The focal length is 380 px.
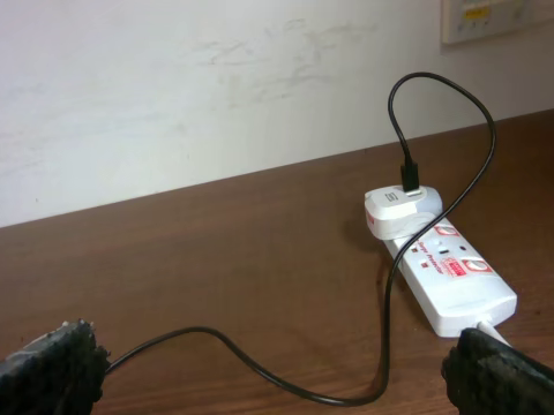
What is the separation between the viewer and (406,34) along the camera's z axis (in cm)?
54.8

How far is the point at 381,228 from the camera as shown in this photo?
358 millimetres

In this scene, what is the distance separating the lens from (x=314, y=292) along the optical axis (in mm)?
356

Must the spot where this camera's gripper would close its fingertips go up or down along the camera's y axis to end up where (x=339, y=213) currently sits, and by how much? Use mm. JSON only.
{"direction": "up", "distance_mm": 26}

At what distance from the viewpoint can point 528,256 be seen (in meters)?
0.342

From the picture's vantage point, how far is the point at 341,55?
1.817ft

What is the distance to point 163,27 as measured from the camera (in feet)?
1.685

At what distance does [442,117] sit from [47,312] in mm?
623

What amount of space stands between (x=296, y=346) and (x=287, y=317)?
3.3 centimetres

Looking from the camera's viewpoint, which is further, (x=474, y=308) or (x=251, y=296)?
(x=251, y=296)

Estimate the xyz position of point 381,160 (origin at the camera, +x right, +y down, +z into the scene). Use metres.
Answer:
(0.161, -0.072, 0.578)

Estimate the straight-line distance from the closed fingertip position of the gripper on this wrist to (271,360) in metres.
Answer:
0.221

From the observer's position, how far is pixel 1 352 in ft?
1.191

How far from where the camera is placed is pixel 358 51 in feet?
1.813

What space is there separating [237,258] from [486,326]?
0.253 m

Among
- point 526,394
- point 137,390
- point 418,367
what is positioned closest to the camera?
point 526,394

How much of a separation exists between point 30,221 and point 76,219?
0.099m

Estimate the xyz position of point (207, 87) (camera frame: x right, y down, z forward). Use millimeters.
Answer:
(-104, -179, 556)

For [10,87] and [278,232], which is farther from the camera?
[10,87]

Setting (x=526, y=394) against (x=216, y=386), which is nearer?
(x=526, y=394)

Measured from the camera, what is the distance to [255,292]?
1.218 feet

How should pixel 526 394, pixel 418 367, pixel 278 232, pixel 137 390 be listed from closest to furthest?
pixel 526 394
pixel 418 367
pixel 137 390
pixel 278 232

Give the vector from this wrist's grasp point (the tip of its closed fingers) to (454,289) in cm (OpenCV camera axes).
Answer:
(13.8, 3.0, 19.6)

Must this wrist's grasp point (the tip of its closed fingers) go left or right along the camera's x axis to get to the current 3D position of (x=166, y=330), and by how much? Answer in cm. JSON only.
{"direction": "left", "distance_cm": 10.3}

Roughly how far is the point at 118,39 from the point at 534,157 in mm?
591

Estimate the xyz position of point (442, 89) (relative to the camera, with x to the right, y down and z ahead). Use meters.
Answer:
(0.265, -0.189, 0.594)

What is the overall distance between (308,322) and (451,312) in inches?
4.55
